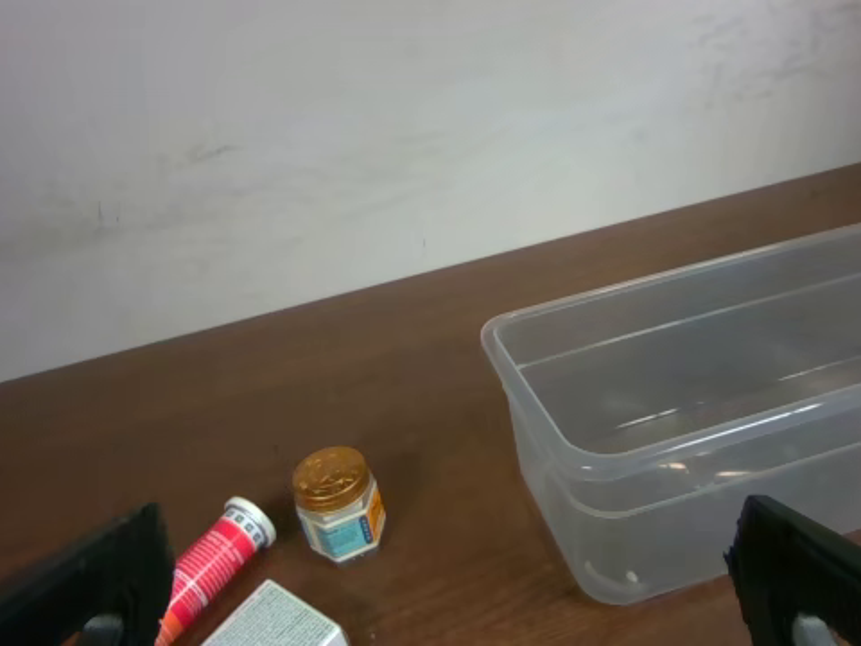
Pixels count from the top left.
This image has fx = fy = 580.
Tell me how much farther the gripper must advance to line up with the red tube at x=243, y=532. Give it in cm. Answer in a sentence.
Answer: The remaining forward travel before the fingers are even with the red tube at x=243, y=532 is 15.7cm.
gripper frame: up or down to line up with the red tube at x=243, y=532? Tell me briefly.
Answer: Go down.
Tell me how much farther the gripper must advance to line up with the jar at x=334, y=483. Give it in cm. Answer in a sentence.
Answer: The remaining forward travel before the fingers are even with the jar at x=334, y=483 is 15.9cm.
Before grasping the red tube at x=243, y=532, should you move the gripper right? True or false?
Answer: false
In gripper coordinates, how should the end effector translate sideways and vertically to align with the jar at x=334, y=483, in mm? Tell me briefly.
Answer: Move 62mm to the left and 130mm down.
